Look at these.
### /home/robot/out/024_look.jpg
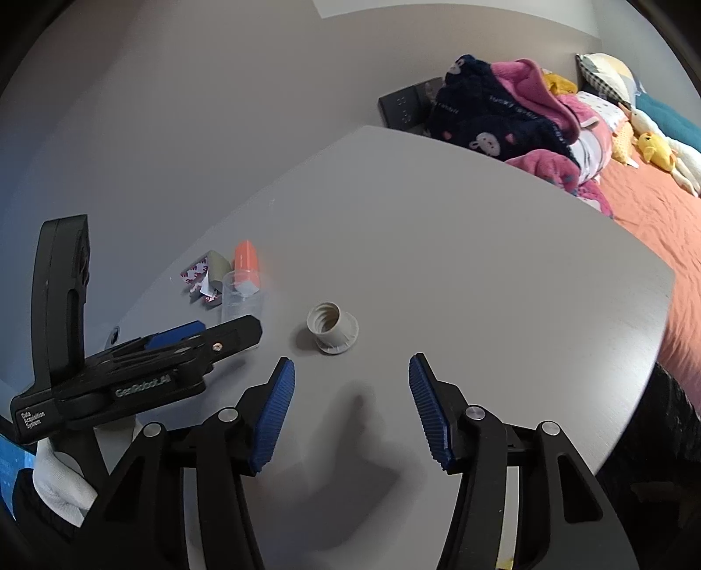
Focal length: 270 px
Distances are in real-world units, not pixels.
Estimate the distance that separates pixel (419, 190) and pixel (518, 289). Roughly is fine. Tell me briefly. approx 15 centimeters
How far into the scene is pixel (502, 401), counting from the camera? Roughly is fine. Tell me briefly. It's 13 centimeters away.
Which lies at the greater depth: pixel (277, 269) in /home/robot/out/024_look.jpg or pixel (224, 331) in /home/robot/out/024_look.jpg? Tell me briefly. That would be pixel (277, 269) in /home/robot/out/024_look.jpg.
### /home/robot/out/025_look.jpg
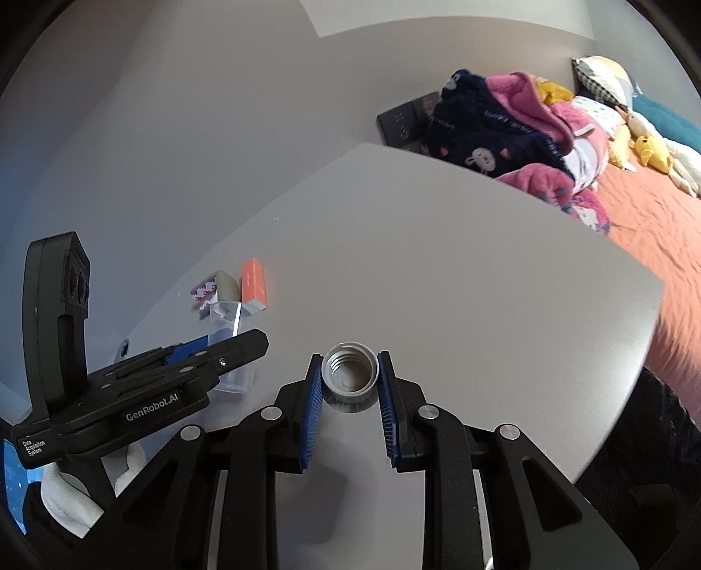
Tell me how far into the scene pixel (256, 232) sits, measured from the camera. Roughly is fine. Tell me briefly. The camera is 37 centimeters from pixel (256, 232).
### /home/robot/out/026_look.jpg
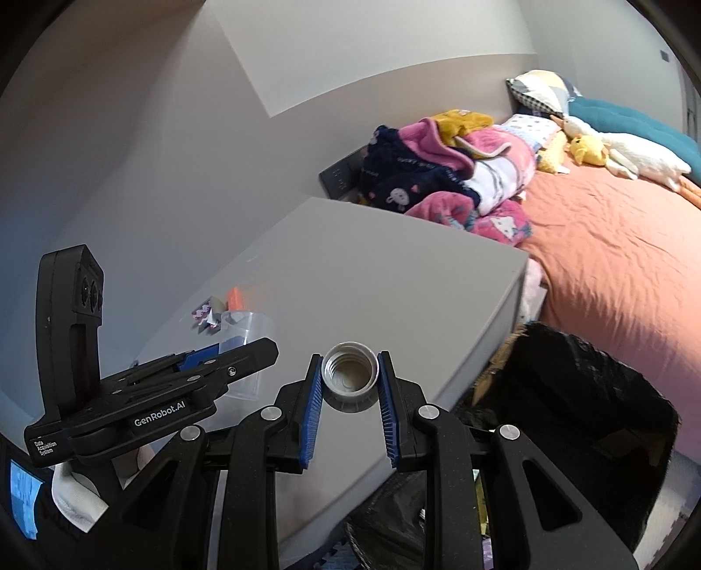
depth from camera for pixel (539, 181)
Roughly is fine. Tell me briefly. Around 77 centimeters.
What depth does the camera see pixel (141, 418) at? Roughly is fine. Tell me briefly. I'd say 8 centimeters.
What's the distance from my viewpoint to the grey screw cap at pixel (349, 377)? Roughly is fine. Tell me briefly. Looks like 12 centimeters.
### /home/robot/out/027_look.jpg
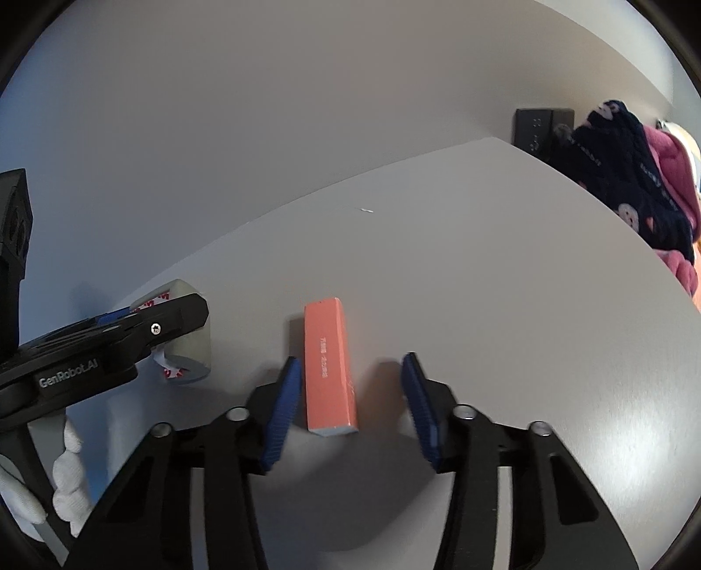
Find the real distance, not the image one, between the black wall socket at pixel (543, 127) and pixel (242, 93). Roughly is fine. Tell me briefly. I'd say 40 centimeters.
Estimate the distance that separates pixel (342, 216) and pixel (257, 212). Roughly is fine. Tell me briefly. About 9 centimeters.
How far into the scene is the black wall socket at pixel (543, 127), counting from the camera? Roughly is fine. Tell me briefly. That's 27 centimeters.
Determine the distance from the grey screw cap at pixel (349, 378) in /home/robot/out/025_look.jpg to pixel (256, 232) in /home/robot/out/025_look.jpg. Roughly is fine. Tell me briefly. It comes to 31 centimeters.
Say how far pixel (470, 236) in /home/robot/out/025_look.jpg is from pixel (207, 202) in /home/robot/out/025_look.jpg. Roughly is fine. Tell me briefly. That's roughly 36 centimeters.
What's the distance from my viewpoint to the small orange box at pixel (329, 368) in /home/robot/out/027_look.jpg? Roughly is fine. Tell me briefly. About 12 centimeters.
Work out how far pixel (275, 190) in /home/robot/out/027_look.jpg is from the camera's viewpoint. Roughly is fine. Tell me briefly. 23 centimeters from the camera.
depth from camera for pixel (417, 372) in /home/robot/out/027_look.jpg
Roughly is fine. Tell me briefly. I'd say 10 centimeters.
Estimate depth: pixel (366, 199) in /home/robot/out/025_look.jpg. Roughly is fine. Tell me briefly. Somewhere near 32 centimeters.
